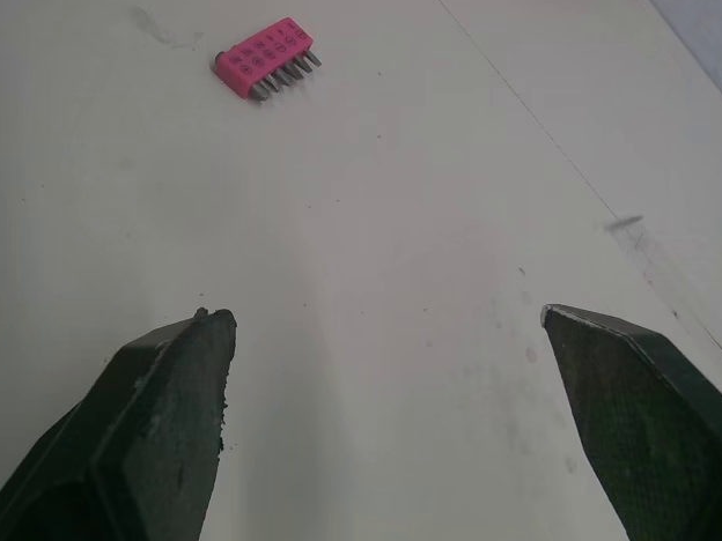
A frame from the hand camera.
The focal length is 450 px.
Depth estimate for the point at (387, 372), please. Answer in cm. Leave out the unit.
17.2
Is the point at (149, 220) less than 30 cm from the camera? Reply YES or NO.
YES
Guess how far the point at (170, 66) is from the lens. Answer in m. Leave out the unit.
0.181
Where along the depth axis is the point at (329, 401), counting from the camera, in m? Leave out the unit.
0.155
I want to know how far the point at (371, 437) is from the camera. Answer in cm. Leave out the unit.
15.8
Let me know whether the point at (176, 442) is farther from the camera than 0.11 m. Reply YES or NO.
NO
